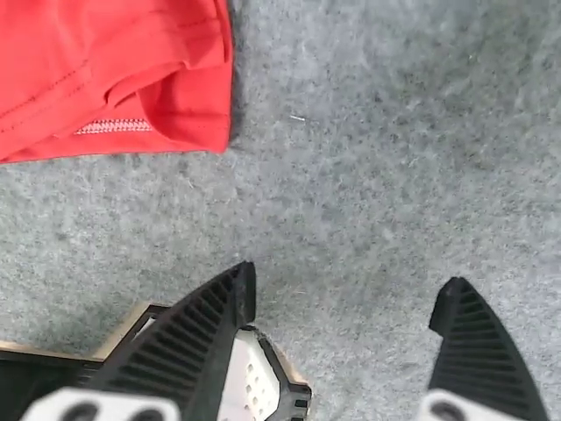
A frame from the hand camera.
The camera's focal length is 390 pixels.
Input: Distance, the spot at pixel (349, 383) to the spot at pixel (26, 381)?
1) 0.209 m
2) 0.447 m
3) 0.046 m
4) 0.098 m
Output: 1
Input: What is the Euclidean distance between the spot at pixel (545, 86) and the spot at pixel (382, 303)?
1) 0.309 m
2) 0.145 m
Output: 2
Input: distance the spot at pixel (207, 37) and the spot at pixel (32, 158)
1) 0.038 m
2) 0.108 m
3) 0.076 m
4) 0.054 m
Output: 2
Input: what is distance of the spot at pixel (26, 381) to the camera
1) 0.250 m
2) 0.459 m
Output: 1
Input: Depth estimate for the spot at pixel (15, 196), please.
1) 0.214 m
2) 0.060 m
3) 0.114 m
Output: 1
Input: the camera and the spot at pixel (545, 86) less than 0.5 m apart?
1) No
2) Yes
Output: 2
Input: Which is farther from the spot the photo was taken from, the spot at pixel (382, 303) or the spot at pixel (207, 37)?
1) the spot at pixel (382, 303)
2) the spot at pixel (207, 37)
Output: 1
